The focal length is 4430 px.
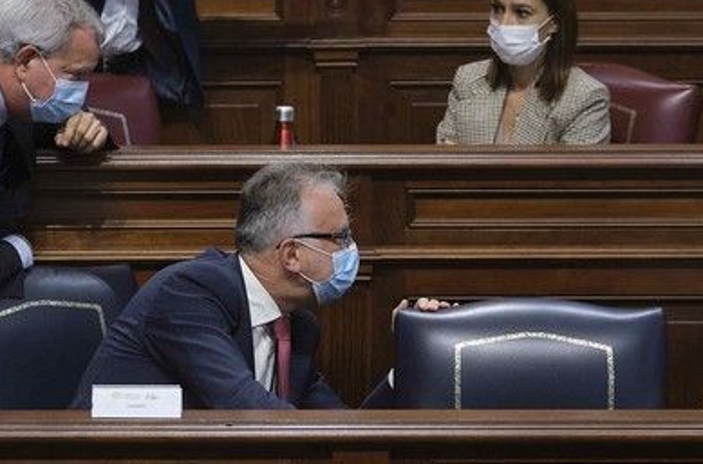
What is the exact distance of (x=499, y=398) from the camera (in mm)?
6408

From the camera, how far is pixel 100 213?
762 cm

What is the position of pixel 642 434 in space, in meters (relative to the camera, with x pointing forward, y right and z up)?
(5.62, 0.37, -0.26)

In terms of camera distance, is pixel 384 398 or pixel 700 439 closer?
pixel 700 439

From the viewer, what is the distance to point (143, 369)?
6479 millimetres

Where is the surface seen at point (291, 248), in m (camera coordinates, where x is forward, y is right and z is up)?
(6.63, -0.09, -0.02)

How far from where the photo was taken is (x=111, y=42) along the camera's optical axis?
9.22 metres

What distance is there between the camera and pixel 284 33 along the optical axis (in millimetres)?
10021

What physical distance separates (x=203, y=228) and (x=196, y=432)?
2.11 metres

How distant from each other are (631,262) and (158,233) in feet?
2.70

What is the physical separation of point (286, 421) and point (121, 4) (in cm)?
372

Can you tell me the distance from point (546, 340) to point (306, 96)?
355 cm

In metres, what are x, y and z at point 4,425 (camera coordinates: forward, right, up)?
(5.62, -0.44, -0.25)

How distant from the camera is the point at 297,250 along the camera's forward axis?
6633 millimetres

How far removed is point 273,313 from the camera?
663 cm

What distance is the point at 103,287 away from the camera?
6.76 metres

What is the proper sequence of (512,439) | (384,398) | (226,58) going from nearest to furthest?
(512,439) < (384,398) < (226,58)

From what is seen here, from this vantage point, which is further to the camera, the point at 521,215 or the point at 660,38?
the point at 660,38

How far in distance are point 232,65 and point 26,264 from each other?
122 inches

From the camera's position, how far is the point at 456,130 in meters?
8.96

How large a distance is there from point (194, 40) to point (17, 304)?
2876 millimetres

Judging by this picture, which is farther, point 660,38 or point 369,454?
point 660,38

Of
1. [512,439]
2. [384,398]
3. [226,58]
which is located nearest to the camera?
[512,439]
